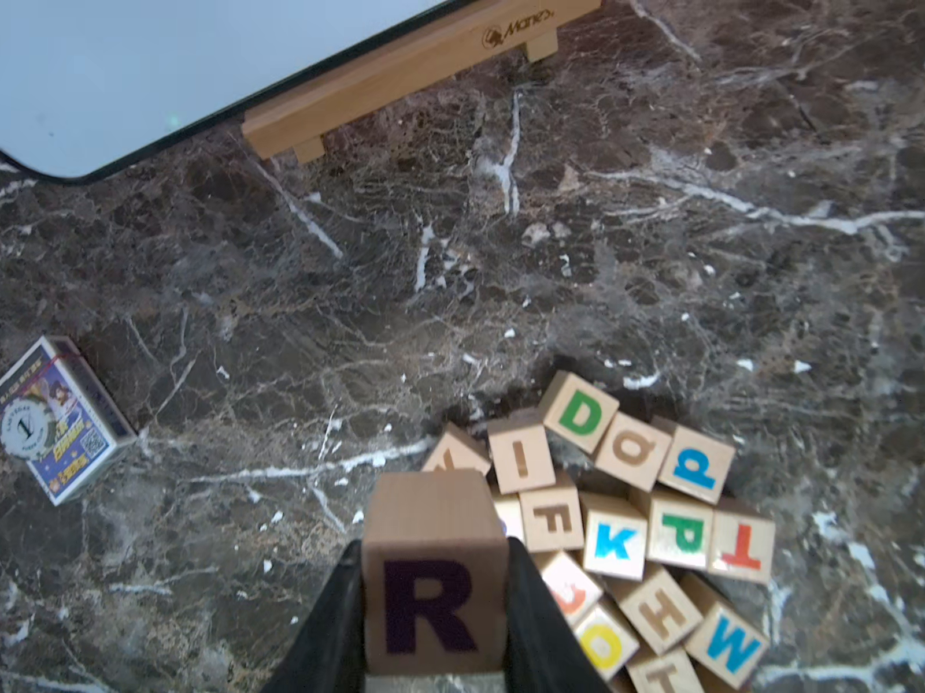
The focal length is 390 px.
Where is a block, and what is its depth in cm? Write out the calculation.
Position in the image: (434, 542)
Edge pixels: (362, 575), (507, 570)
Size in the image = √((507 − 362)² + (575 − 570)²) = 145 px
True size ≈ 2.8 cm
Distance = focal length × true size ÷ size in the image = 390 × 2.8 ÷ 145 = 7.5 cm
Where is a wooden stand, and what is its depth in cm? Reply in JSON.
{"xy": [488, 27], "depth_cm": 18.9}
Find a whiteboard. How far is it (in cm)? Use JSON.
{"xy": [72, 80], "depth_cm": 17.9}
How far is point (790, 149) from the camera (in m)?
0.22
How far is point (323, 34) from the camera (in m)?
0.19
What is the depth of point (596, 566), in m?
0.20
